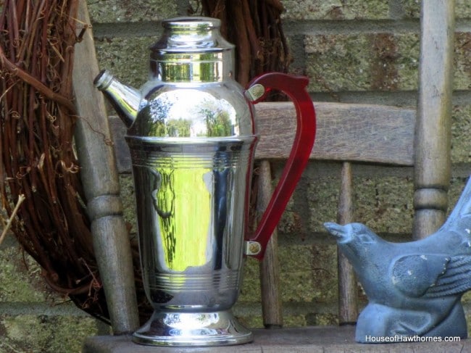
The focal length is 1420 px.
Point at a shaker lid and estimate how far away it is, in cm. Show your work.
Position in the image: (191, 51)
Edges: (151, 53), (233, 50)
Apparent span = sqrt((233 - 151)^2 + (53 - 50)^2) = 82 px
Real span ≈ 7.6 cm
Distance = focal length * real span / apparent span = 1420 * 7.6 / 82 = 131.6 cm
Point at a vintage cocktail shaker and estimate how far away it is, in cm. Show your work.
Position in the image: (199, 180)
Edges: (196, 345), (202, 17)
Apparent span = sqrt((202 - 196)^2 + (345 - 17)^2) = 328 px
Real span ≈ 30.3 cm
Distance = focal length * real span / apparent span = 1420 * 30.3 / 328 = 131.2 cm
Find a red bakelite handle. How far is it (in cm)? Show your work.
Position in the image: (296, 149)
Edges: (261, 258), (298, 77)
Apparent span = sqrt((298 - 261)^2 + (258 - 77)^2) = 185 px
Real span ≈ 17.7 cm
Distance = focal length * real span / apparent span = 1420 * 17.7 / 185 = 135.9 cm
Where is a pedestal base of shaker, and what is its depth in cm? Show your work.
Position in the image: (192, 330)
Edges: (132, 334), (248, 330)
Apparent span = sqrt((248 - 132)^2 + (334 - 330)^2) = 116 px
Real span ≈ 10.8 cm
Distance = focal length * real span / apparent span = 1420 * 10.8 / 116 = 132.2 cm
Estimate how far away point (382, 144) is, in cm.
148.7
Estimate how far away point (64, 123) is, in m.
1.342
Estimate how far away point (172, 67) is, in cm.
131.2
